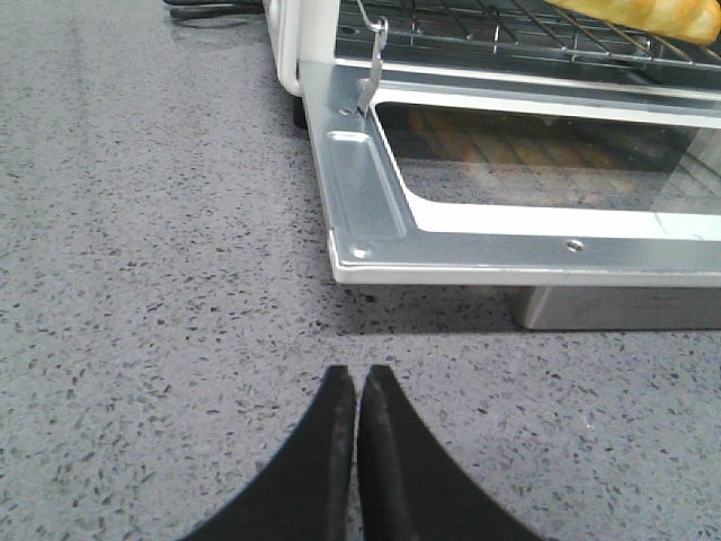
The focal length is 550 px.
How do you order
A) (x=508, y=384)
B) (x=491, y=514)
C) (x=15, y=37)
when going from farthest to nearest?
(x=15, y=37) > (x=508, y=384) > (x=491, y=514)

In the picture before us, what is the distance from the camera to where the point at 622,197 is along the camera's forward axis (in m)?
0.296

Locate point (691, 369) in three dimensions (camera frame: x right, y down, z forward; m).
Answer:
(0.116, 0.043, 0.197)

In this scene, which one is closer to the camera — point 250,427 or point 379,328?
point 250,427

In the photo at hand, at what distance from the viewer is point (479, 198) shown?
0.278 m

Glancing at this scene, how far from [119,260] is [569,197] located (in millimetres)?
216

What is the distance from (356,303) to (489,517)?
141 millimetres

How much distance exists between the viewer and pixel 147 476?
0.469 feet

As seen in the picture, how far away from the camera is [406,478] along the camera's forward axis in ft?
0.240

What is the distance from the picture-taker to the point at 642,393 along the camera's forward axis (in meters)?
0.185

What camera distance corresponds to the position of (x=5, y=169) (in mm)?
250

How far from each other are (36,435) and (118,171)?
14.2 centimetres

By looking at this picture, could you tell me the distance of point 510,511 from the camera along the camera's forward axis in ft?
0.483

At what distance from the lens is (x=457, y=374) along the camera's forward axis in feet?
0.597

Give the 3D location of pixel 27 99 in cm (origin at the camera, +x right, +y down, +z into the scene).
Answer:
(-18.5, -8.2, 31.1)

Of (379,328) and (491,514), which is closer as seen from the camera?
(491,514)

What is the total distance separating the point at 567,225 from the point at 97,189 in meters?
0.196

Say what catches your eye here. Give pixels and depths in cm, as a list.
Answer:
- counter (159, 283): 20.0 cm
